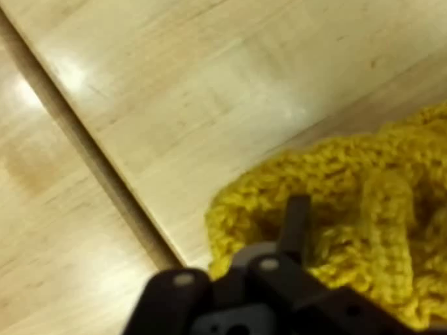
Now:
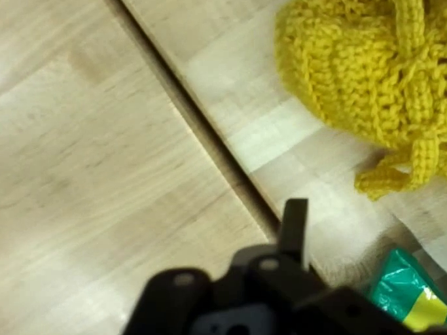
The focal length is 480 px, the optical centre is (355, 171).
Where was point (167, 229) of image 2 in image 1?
out of view
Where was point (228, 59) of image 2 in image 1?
[186, 171]
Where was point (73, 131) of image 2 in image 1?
[12, 246]
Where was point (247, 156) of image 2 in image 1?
hidden
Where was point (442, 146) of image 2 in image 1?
hidden
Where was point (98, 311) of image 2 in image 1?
out of view
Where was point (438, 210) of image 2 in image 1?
out of view
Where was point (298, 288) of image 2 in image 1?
on the gripper
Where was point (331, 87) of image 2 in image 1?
hidden
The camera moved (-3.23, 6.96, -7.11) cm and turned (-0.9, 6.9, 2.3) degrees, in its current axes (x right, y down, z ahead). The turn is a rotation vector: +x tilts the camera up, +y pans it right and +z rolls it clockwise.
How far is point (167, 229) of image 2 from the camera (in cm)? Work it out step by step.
Match in image 1: out of view, so can't triangulate
Depth by eye ≈ 32.2 cm
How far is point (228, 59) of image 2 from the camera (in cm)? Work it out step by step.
Match in image 1: (186, 171)
Lens distortion: small
Corrected for the turn = (186, 171) rotated by (0.9, -6.9, -2.3) degrees = (118, 172)
Parallax in y = 172 − 59 = 113 px
Pixels from centre = 172 − 171 = 1 px
Depth = (focal length × move down − pixels from centre × move ahead) / parallax = (480 × 6.96 − 1 × (-7.11)) / 113 = (3340.8 − (-7.11)) / 113 = 3347.91 / 113 = 29.6 cm
